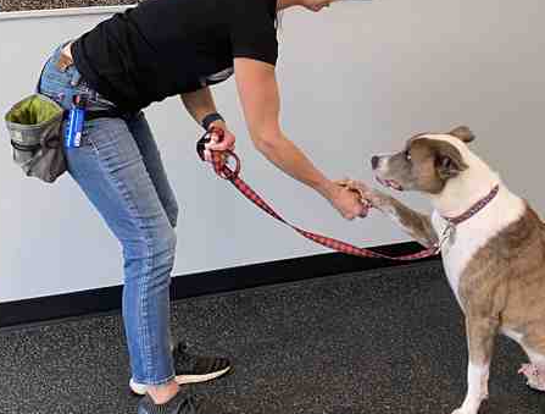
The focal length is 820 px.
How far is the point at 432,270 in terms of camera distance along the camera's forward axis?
3.50 meters

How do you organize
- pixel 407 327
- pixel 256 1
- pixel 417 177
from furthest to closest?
pixel 407 327
pixel 417 177
pixel 256 1

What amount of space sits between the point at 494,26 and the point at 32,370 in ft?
7.54

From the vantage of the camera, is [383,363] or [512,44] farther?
[512,44]

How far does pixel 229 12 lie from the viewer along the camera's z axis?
196 cm

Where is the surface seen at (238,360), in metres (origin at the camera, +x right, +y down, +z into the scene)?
(-0.12, 0.53, 2.83)

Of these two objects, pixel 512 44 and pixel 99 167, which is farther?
pixel 512 44

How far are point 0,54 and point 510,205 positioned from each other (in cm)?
188

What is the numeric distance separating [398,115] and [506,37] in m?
0.60

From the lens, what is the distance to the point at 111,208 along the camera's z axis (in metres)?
2.16

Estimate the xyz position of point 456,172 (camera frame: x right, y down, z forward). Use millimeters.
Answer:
(518, -96, 2273)

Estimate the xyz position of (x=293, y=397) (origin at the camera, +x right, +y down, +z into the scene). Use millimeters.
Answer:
(65, 591, 2542)

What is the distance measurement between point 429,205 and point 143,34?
177 cm

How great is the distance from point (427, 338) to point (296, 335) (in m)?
0.47

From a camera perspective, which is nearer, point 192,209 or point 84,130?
point 84,130

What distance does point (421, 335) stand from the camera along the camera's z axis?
2925mm

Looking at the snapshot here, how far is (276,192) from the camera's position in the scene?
3362 millimetres

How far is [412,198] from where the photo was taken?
3.47m

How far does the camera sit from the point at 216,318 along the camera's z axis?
10.4ft

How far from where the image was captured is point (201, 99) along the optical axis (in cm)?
246

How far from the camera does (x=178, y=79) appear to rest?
6.91 ft

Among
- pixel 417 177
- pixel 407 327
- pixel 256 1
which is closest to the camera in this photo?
pixel 256 1

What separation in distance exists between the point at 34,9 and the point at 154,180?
0.95 m
